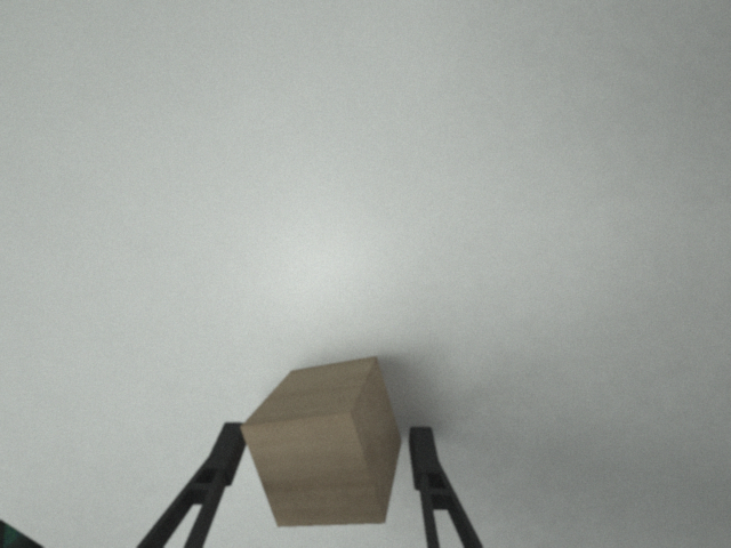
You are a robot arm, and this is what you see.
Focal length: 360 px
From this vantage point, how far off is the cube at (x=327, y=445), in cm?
Approx. 9.4 cm.
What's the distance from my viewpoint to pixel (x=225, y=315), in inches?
Approx. 5.2 in.
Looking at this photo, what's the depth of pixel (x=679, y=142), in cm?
Approx. 9.0 cm.
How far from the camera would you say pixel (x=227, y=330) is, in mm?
Approx. 134 mm.
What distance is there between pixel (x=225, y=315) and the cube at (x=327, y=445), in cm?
Approx. 6.4 cm.
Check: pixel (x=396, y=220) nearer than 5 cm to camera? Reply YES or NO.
NO.
